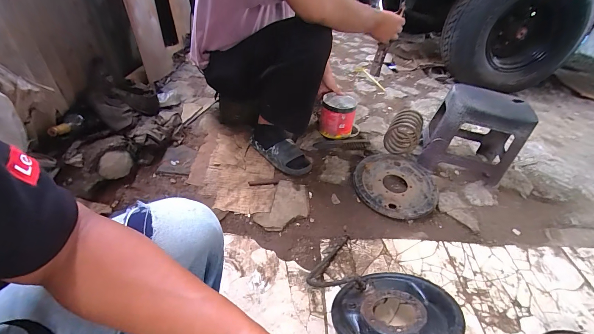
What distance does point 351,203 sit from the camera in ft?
3.336

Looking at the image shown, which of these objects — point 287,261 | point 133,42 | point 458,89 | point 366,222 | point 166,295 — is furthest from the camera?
point 133,42

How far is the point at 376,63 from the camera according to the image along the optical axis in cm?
99.6

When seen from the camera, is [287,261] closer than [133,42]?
Yes

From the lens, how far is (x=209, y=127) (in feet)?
4.038

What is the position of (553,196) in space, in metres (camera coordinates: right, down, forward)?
(1.016, 0.115, 1.137)

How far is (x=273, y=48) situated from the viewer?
89.7 centimetres

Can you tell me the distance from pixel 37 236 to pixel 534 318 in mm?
1040

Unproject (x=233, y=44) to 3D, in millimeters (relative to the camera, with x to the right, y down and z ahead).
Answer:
(-214, -410, 964)

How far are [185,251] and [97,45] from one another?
42.08 inches

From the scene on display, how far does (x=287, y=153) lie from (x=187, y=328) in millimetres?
867

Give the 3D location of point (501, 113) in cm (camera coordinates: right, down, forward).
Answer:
(70.0, -18.4, 98.6)

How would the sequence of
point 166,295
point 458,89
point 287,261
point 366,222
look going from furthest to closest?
point 458,89 > point 366,222 > point 287,261 > point 166,295

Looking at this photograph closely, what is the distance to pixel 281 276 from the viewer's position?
2.584 feet

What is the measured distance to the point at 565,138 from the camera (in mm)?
1461

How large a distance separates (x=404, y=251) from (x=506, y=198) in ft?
1.728

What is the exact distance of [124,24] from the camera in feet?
3.845

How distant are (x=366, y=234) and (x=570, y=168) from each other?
40.16 inches

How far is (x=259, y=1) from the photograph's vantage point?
0.795 metres

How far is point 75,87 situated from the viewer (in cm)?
96.9

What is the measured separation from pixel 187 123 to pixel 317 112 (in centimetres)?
62.4

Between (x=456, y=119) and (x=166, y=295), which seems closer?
(x=166, y=295)

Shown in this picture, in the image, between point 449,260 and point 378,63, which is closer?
point 449,260
